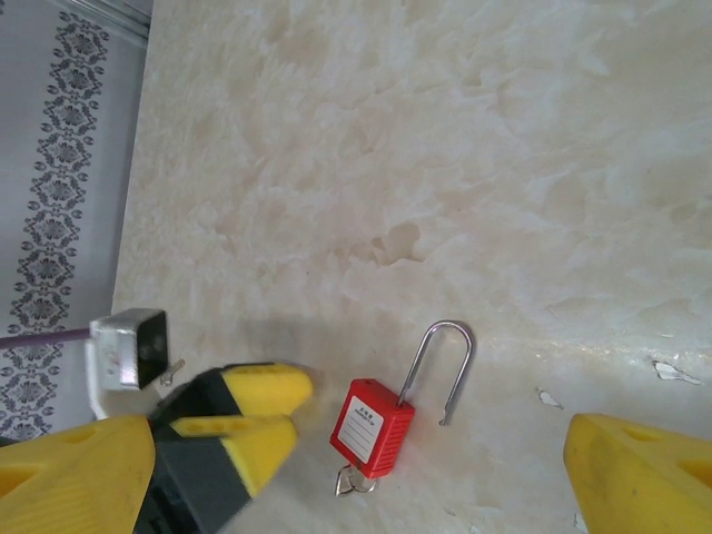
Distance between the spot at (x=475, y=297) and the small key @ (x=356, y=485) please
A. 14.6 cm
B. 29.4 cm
A
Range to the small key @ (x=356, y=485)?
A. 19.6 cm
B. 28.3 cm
B
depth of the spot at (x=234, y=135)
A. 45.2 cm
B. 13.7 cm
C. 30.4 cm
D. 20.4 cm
A
